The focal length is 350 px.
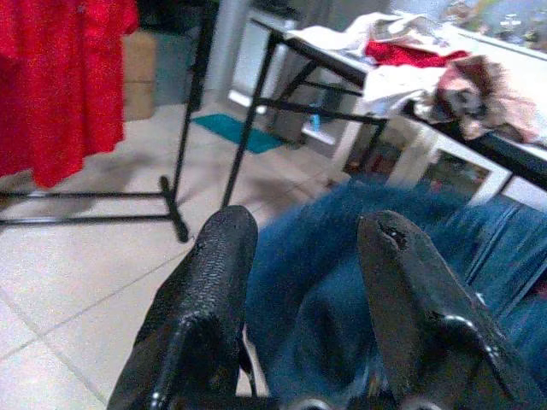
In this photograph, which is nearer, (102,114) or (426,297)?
(426,297)

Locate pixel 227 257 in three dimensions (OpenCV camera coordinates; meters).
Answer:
(-0.010, 0.011, 0.071)

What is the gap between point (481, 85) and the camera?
1.538 feet

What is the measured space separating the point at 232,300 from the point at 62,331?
3.003 feet

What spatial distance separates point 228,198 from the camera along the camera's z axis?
50.96 inches

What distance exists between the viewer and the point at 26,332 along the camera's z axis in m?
0.771

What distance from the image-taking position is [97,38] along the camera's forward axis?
878 mm

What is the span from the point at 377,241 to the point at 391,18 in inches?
35.76

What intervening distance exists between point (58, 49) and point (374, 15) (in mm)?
770

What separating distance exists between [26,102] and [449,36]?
1013mm

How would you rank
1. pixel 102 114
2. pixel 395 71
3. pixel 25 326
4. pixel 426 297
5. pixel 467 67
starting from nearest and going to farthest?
pixel 426 297, pixel 467 67, pixel 395 71, pixel 25 326, pixel 102 114

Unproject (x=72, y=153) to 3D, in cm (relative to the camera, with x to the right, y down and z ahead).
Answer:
(-56.1, -14.2, 95.4)

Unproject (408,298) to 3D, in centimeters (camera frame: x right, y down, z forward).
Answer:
(2.5, 1.8, 6.6)

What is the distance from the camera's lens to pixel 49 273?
0.904 meters

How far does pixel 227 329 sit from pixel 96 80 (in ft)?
3.440

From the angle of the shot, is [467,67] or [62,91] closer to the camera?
[467,67]

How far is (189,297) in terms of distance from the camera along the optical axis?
0.199ft

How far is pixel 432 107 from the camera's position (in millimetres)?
499

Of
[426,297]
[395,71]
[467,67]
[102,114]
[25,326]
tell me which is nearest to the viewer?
[426,297]

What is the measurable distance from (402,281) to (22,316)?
3.209ft

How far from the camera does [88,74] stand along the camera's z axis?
0.910 m

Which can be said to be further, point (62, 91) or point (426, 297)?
point (62, 91)

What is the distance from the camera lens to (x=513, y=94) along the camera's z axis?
444mm
